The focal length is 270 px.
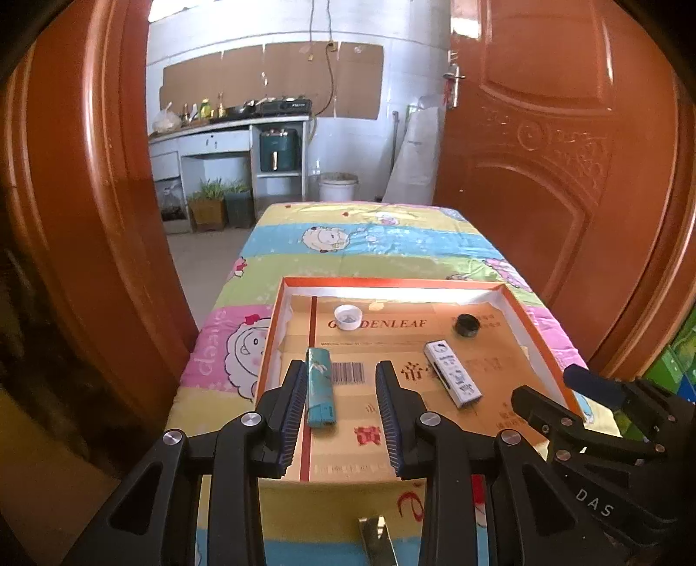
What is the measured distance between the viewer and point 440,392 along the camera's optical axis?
0.749 ft

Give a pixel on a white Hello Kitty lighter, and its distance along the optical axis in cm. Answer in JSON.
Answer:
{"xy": [453, 373], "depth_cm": 23.1}

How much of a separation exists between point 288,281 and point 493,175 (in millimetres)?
757

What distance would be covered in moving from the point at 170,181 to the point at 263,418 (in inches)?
80.19

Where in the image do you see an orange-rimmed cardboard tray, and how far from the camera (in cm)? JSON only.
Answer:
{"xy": [523, 328], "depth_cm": 27.9}

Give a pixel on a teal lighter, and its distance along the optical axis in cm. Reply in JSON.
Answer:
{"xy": [320, 388], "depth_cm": 21.5}

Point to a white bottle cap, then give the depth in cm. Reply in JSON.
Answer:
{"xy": [348, 317], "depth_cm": 29.6}

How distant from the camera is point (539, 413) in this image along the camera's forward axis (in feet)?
0.35

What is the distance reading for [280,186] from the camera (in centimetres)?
170.8

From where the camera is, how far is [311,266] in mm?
399

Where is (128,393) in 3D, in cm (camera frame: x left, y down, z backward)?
(18.0, 8.0, -16.0)

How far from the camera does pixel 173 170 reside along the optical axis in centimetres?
136.9

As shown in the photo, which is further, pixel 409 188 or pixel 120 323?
pixel 409 188

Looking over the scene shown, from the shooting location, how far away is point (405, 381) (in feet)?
0.79

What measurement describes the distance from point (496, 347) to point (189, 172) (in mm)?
1966

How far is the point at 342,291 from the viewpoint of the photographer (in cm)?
32.8

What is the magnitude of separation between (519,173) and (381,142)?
1524mm

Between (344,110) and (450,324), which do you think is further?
(344,110)

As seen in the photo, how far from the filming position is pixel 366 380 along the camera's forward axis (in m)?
0.24

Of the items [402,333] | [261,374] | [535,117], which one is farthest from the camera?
[535,117]

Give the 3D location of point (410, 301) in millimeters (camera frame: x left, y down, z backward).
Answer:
(-85, 4, -335)

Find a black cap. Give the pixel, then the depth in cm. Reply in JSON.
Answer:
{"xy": [468, 325], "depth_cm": 29.0}
